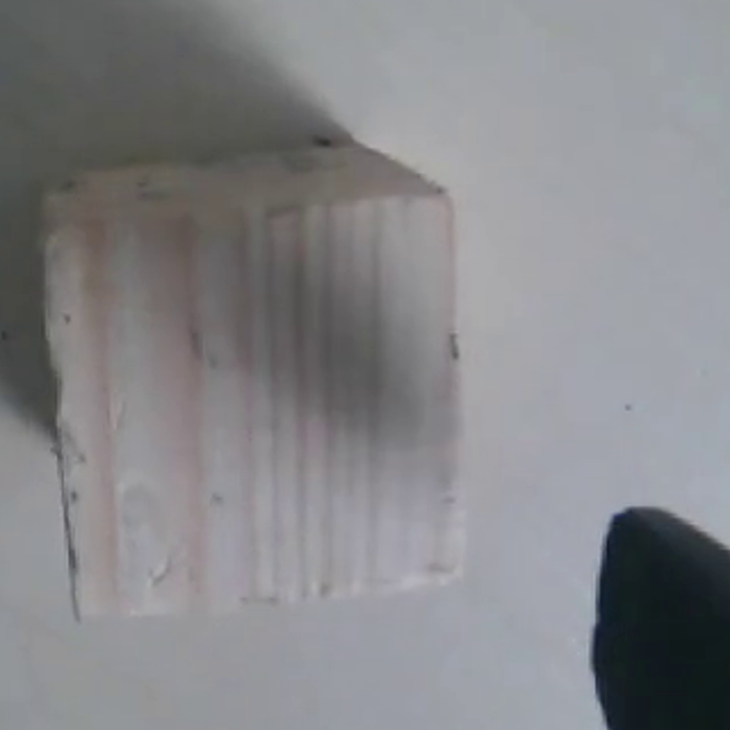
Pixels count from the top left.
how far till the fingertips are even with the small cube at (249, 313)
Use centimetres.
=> Approximately 2.0 centimetres.
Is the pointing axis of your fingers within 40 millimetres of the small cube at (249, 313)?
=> Yes.
